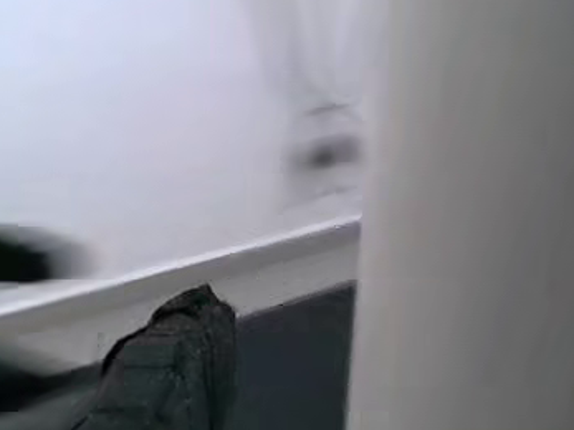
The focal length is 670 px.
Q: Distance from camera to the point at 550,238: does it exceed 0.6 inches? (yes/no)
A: Yes.
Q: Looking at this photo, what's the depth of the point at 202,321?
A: Approximately 3.6 inches.
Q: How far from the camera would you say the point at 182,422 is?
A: Approximately 3.0 inches.
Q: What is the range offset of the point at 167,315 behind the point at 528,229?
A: Approximately 2.4 inches.
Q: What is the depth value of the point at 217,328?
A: Approximately 3.7 inches.
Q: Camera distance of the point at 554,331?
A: Approximately 1.5 inches.
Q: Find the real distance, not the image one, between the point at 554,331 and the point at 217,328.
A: Approximately 2.5 inches.
